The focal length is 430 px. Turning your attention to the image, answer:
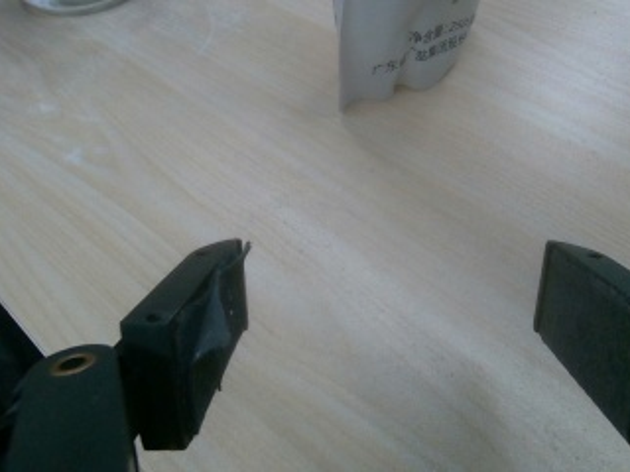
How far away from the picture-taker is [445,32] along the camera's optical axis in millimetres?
172

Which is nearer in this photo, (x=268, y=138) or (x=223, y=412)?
(x=223, y=412)

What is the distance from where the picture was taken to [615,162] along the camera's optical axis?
6.43 inches

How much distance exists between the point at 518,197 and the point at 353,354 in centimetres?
8.8

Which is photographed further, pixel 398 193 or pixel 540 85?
pixel 540 85

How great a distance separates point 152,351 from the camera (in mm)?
66

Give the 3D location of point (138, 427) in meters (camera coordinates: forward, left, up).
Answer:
(0.070, 0.028, -0.030)

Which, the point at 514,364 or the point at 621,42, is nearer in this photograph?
the point at 514,364

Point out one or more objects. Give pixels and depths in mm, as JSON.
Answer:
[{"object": "pouch", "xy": [408, 48], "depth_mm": 173}]

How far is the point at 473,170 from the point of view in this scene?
169mm

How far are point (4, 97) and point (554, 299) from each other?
0.259 meters

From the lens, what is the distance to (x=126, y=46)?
23.7cm

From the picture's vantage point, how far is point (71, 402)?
0.057 m

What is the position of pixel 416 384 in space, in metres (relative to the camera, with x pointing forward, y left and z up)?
(0.128, -0.031, -0.045)

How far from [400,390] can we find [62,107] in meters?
0.203

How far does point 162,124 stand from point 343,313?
0.124 meters

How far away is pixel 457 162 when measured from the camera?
17.2cm

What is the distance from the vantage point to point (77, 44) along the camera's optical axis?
244mm
